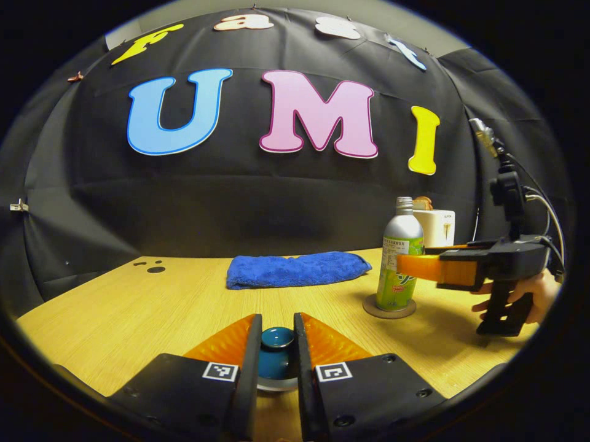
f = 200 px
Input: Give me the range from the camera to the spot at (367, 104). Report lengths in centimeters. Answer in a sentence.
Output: From the lens, the spot at (367, 104) is about 48.7cm away.
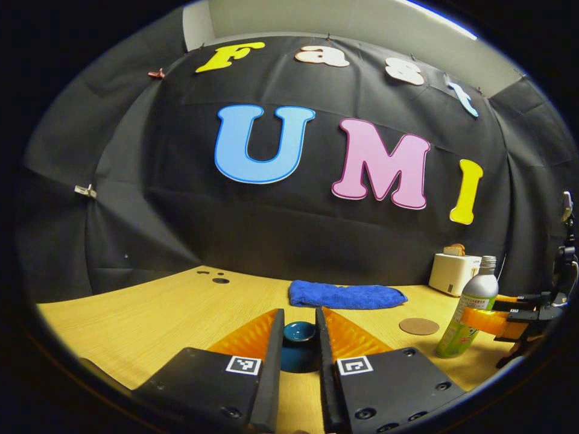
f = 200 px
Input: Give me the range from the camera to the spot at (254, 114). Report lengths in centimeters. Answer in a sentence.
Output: From the lens, the spot at (254, 114) is about 57.9cm away.
